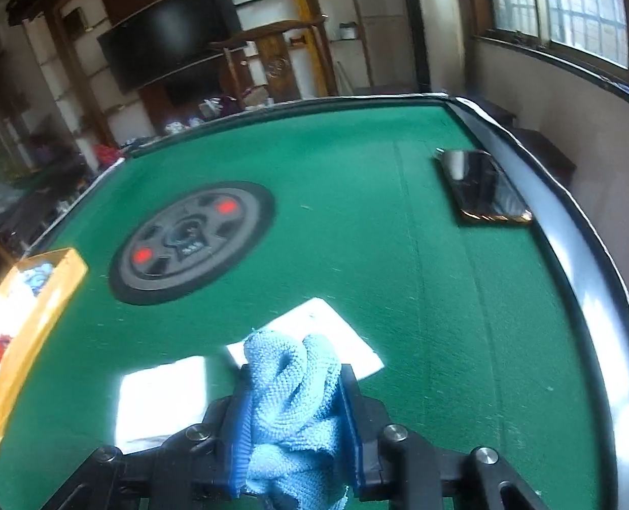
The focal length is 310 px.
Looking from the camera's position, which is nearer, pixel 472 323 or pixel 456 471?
pixel 456 471

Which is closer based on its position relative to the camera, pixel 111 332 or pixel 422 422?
pixel 422 422

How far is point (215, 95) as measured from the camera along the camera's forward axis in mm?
2226

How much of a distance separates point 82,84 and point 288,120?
2.865 meters

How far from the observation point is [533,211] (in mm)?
259

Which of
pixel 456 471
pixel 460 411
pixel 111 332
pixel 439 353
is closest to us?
pixel 456 471

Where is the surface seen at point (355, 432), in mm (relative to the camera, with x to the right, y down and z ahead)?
(12, 46, 72)

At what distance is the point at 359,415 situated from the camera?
80 mm

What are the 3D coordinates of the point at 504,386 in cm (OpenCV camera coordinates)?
(12.0, 7.7, 15.6)

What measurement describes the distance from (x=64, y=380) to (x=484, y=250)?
41.2 centimetres

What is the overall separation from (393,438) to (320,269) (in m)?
0.195

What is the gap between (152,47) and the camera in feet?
5.980

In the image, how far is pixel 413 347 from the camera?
0.191m

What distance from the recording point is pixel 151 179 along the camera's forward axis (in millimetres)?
534

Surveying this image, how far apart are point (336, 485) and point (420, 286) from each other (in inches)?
6.91

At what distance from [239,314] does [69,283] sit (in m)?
0.269

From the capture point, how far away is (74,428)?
175 mm

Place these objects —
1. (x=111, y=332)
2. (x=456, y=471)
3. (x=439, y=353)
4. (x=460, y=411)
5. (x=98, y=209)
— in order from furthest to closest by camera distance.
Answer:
(x=98, y=209)
(x=111, y=332)
(x=439, y=353)
(x=460, y=411)
(x=456, y=471)

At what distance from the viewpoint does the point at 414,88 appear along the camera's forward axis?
1823 millimetres

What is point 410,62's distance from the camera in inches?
70.73

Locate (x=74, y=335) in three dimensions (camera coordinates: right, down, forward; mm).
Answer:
(-262, 80, 260)

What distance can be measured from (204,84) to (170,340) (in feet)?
8.332

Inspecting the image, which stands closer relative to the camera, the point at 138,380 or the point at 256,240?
the point at 138,380
